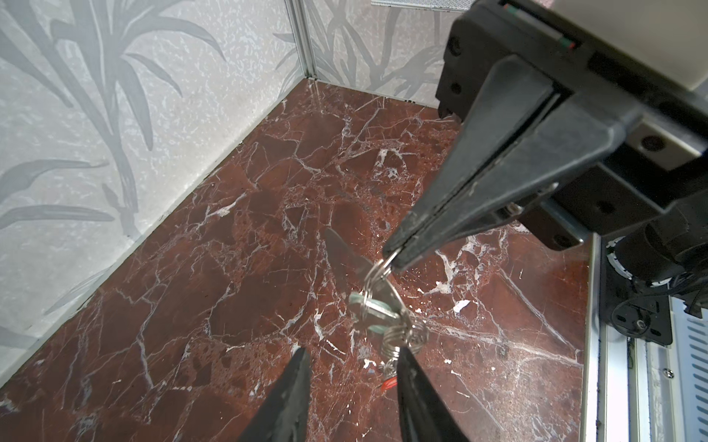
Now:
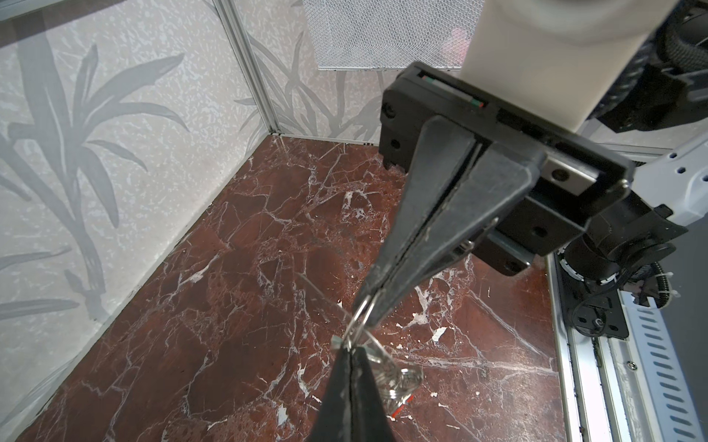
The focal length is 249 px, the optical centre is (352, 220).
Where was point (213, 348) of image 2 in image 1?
[236, 280]
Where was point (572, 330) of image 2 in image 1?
[607, 327]
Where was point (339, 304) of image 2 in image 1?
[362, 258]
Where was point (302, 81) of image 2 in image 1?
[348, 20]
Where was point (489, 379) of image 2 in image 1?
[507, 358]
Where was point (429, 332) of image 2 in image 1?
[451, 302]
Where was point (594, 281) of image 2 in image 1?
[644, 281]
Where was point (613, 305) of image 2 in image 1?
[661, 309]
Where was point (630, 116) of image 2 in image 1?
moved
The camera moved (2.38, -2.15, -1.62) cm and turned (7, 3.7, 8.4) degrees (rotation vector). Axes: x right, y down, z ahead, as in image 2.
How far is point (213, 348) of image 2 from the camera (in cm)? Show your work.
In image 1: (236, 280)
Lens distortion: small, but non-square pixels can throw off triangulation
Depth by eye: about 40.0 cm
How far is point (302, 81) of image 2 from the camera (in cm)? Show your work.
In image 1: (348, 20)
Lens distortion: small, but non-square pixels can throw off triangulation
Depth by eye: about 68.1 cm
